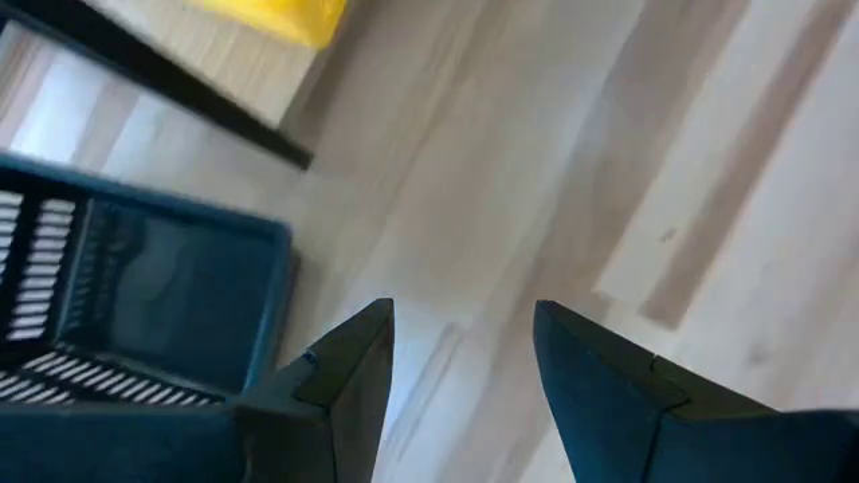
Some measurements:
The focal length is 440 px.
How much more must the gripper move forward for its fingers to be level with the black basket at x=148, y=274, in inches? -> It's 4.8 inches.
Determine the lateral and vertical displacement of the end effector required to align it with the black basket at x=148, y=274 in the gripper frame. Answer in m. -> It's 0.167 meters left and 0.041 meters down in the gripper's frame.
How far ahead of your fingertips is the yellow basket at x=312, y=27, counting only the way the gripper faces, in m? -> Approximately 0.099 meters.
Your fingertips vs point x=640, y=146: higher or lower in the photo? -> In the photo, the fingertips appear lower than point x=640, y=146.
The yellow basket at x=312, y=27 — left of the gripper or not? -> yes
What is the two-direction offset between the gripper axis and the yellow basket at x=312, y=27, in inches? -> Go 2.3 inches left and 3.1 inches up.
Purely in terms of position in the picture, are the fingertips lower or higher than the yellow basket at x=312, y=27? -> In the picture, the fingertips appear lower than the yellow basket at x=312, y=27.
